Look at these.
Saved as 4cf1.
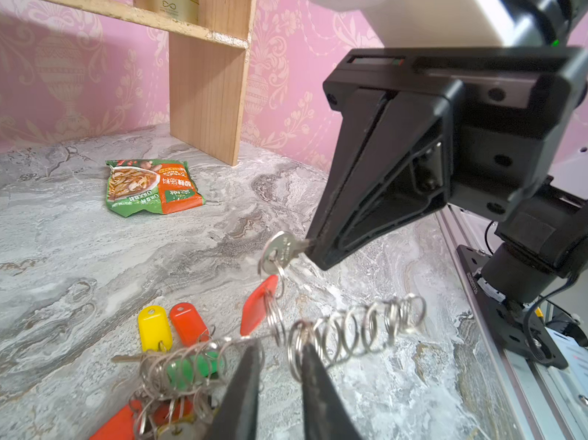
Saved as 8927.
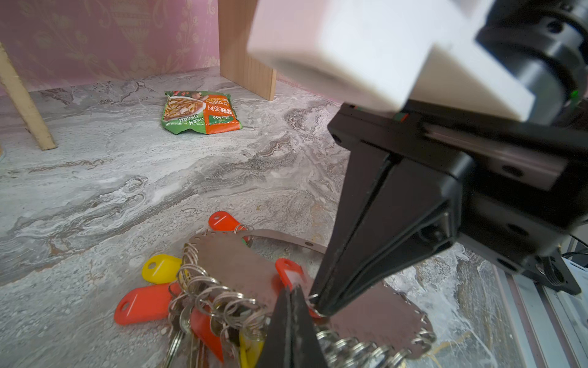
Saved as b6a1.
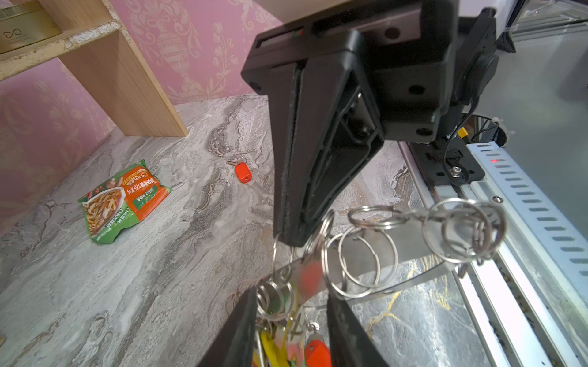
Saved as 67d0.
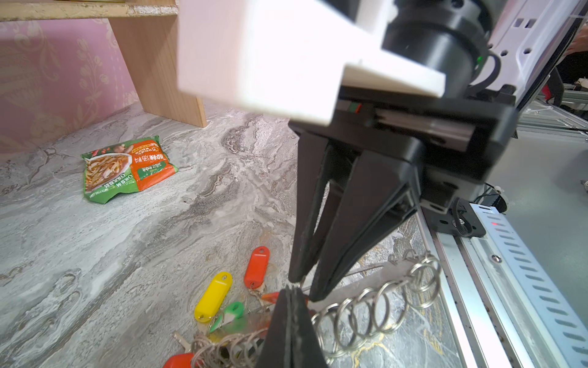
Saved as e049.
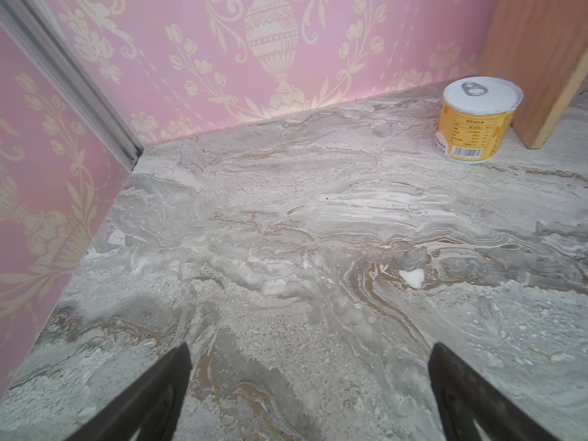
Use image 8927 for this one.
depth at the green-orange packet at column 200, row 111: 363 millimeters.
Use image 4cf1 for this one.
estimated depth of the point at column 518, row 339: 301 millimeters.
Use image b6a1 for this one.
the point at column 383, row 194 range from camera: 284 millimeters.
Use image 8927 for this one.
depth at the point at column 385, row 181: 88 millimeters.
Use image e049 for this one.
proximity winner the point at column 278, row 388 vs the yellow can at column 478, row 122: The point at column 278, row 388.
